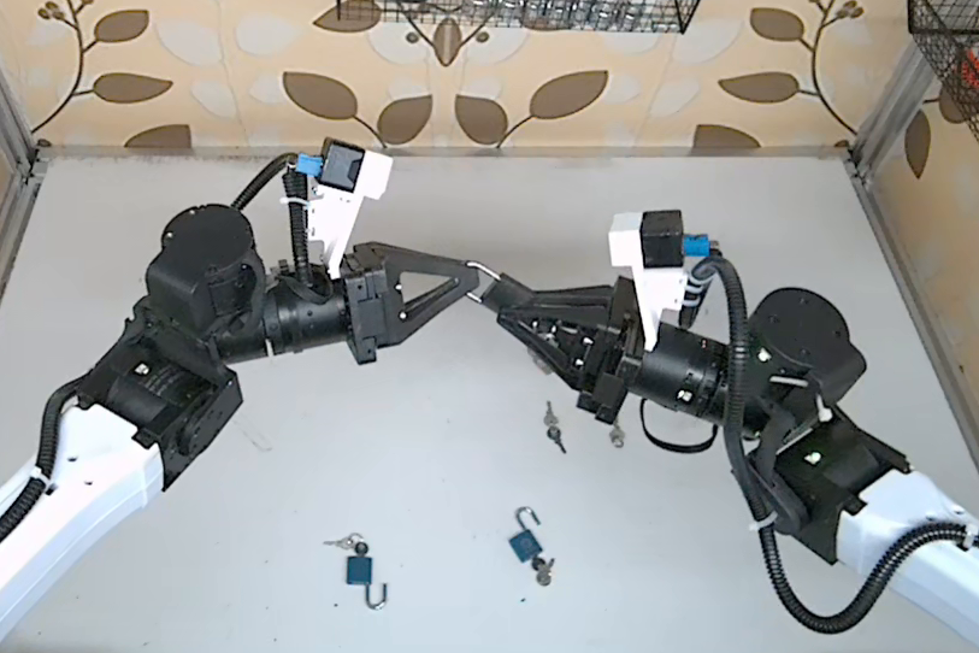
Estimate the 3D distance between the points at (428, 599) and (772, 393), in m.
0.430
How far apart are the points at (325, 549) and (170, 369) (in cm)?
39.9
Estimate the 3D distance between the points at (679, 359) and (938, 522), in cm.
17.4
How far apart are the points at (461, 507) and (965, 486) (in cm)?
52.7
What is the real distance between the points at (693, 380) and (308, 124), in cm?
75.1
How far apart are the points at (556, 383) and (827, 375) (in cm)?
18.4
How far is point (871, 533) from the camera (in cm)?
53.5
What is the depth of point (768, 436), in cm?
57.5
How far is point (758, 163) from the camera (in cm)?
124.6
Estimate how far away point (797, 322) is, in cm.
55.5
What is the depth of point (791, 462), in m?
0.581
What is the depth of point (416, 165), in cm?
123.8
